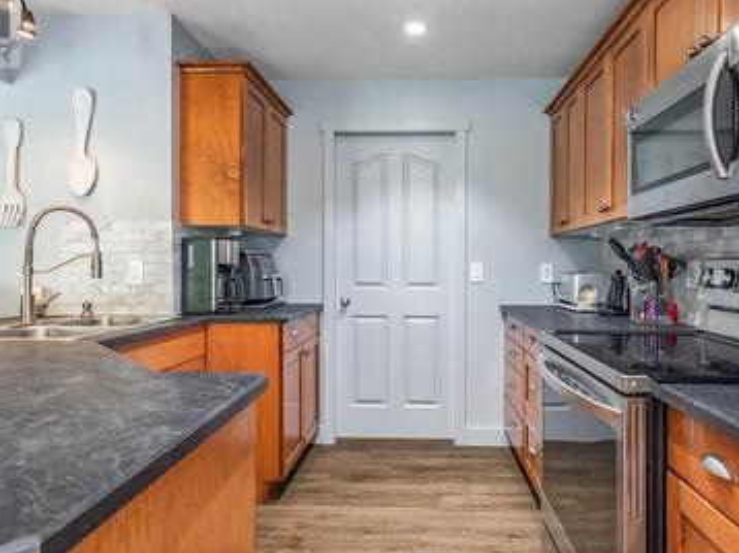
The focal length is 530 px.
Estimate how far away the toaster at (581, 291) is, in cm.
296.7
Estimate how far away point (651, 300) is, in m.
2.332
